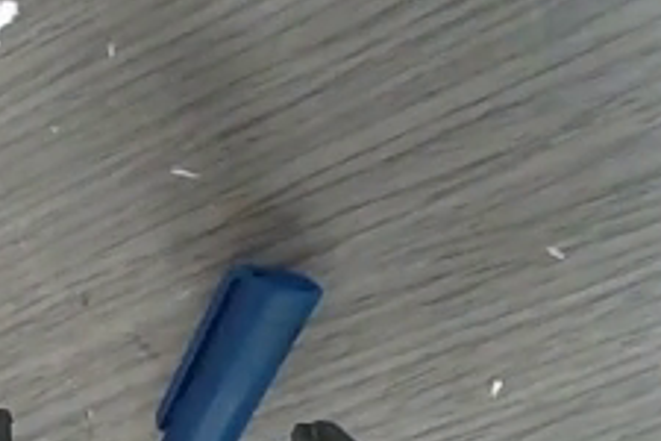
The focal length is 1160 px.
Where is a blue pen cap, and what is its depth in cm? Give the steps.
Pixel: (262, 307)
Opposite edges: (185, 354), (262, 398)
Apparent size = sqrt((262 - 185)^2 + (398 - 354)^2) = 89 px
Physical size ≈ 1.4 cm
Depth = focal length * physical size / apparent size = 1160 * 1.4 / 89 = 18.2 cm
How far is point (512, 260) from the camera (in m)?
0.174
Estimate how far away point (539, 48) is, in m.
0.163
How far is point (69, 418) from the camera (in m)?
0.199
